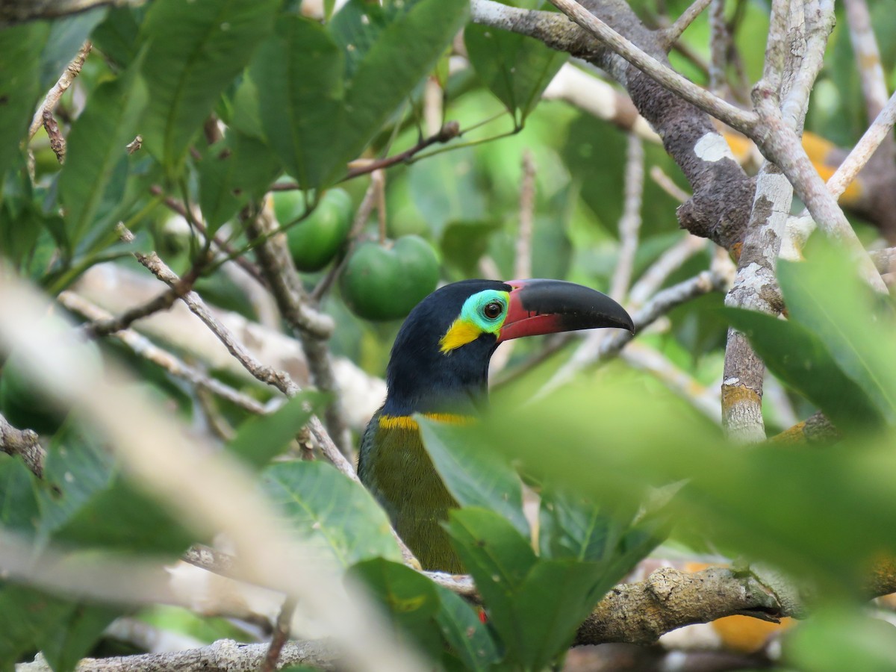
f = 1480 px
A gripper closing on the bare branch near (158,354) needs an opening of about 0.7 cm.
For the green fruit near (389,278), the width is 4.8 cm.
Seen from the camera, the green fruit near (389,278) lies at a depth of 69.3 cm.
